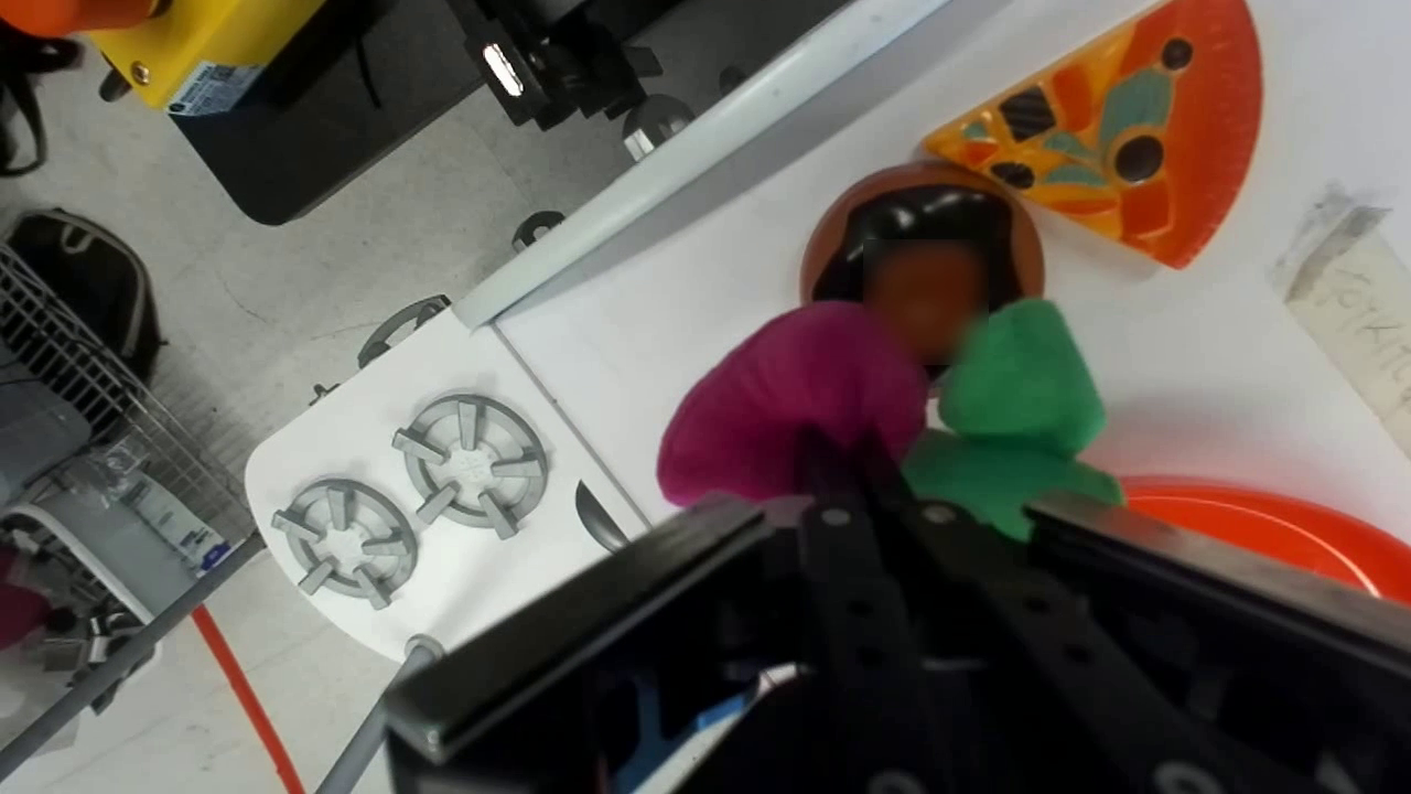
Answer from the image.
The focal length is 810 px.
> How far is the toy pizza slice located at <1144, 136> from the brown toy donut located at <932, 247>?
5.2 centimetres
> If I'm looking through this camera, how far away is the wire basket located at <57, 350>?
115.4 centimetres
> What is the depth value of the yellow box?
28.8 centimetres
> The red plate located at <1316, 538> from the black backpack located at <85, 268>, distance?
147.2 centimetres
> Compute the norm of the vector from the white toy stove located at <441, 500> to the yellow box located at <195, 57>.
50.7 centimetres
